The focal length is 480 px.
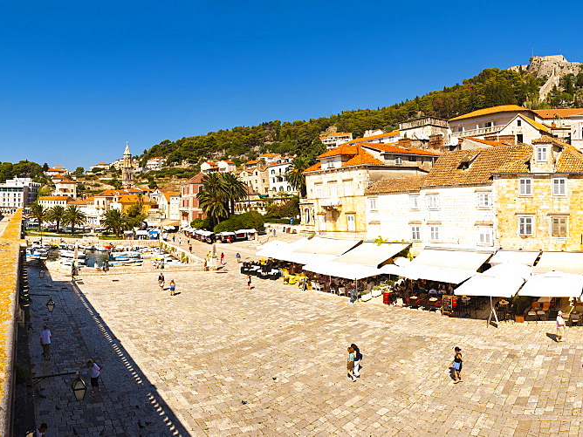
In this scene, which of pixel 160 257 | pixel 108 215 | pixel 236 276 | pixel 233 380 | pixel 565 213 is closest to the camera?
pixel 233 380

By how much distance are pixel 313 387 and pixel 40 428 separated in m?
7.31

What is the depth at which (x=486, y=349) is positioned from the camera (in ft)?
56.6

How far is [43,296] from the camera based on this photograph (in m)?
28.7

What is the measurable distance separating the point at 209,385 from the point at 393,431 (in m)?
6.02

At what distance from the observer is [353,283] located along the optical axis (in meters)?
28.8

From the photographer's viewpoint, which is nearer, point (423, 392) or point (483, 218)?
point (423, 392)

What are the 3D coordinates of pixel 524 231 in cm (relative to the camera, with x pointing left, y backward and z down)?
(-1302, -2569, 73)

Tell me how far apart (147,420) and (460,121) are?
62331 mm

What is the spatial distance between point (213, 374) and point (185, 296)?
14.0 m

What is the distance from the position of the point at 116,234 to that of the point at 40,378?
227 ft

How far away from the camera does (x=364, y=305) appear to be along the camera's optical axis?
2526 centimetres

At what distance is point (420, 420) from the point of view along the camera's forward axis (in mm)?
12388

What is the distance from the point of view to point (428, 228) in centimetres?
3046

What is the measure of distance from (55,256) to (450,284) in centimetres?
4726

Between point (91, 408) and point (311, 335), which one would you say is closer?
point (91, 408)

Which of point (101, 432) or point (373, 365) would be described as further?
point (373, 365)

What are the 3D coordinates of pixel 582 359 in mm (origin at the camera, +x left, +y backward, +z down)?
(-9962, -15646, 4839)

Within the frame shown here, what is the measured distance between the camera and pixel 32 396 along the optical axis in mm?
11926

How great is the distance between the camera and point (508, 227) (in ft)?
86.0

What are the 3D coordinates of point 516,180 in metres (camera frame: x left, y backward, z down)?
(-12.59, -25.82, -2.15)

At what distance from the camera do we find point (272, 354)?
701 inches

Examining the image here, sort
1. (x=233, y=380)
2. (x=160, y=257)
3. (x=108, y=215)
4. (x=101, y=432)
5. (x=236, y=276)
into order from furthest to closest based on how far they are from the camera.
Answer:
(x=108, y=215) → (x=160, y=257) → (x=236, y=276) → (x=233, y=380) → (x=101, y=432)
